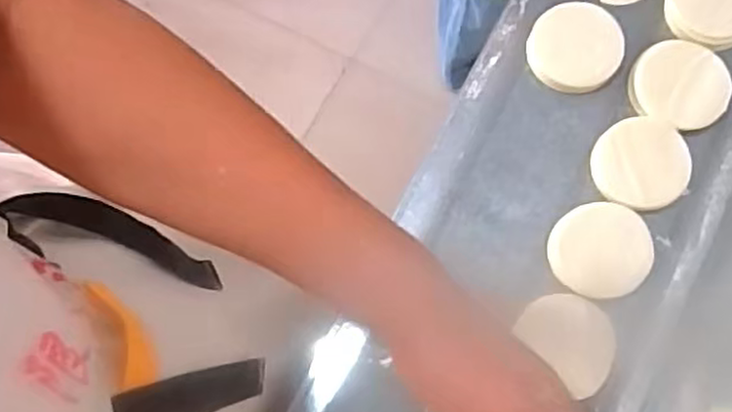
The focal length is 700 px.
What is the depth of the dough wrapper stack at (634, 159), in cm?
64.8
